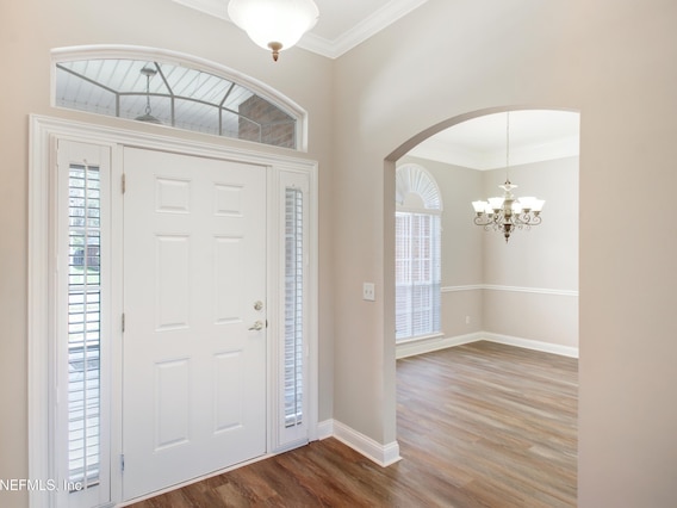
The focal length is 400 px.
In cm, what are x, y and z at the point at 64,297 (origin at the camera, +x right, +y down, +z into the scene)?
(-147, 23, 214)

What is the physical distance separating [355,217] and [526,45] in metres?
1.51

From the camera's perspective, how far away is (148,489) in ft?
7.91

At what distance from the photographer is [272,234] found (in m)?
2.89

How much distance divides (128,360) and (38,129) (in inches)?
53.0

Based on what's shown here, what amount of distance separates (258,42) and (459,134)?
13.8 ft

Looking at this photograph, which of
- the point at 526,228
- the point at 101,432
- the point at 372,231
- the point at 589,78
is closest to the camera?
the point at 589,78

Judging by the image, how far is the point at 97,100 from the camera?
2296 millimetres

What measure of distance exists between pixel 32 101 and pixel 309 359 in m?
2.34

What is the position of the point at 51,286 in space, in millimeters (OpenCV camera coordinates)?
(-1513, 174, 2097)

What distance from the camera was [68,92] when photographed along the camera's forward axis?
2220 millimetres

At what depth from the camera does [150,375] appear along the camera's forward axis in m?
2.43

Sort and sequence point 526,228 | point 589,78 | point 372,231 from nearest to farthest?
point 589,78 → point 372,231 → point 526,228

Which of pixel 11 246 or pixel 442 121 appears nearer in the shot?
pixel 11 246

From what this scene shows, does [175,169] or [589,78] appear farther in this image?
[175,169]

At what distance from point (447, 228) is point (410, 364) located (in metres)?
2.17

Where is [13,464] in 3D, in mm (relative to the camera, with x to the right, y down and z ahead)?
(-1649, 1068, 2015)

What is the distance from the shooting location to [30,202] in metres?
2.04

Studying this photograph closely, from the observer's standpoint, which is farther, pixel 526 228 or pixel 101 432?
pixel 526 228

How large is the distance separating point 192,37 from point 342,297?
2.07 m

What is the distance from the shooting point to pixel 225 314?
2.70m

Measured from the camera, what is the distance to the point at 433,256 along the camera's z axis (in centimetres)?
601

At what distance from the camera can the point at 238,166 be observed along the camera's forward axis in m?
2.75
